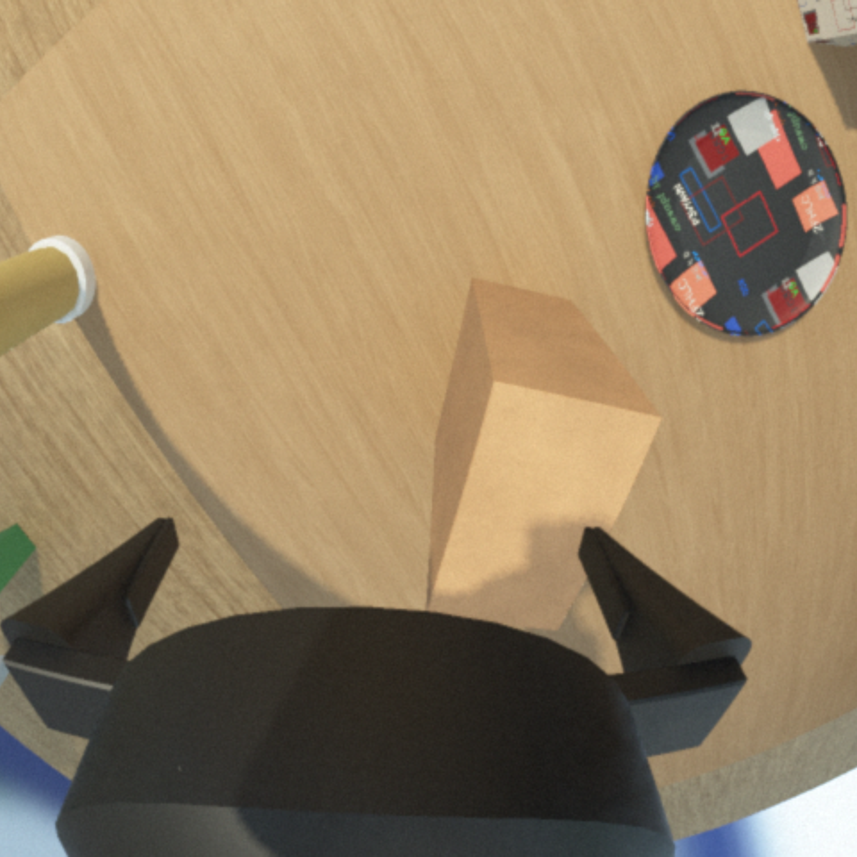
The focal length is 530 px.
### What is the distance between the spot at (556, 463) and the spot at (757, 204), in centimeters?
34.2

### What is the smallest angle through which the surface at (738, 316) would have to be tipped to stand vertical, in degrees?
72

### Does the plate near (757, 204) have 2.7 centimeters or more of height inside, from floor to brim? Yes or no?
No

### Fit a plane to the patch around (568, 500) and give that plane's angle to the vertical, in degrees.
90

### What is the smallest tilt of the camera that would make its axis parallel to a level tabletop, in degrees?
61

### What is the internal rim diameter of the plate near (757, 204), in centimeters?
22.0

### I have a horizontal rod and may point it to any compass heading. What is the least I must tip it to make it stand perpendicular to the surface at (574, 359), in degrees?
0

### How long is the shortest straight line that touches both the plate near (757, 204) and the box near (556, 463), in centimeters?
8.0

